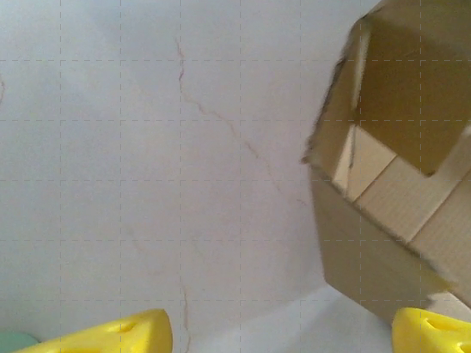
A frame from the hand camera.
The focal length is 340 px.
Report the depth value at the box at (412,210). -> The depth is 250 mm.
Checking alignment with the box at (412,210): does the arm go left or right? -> Right.
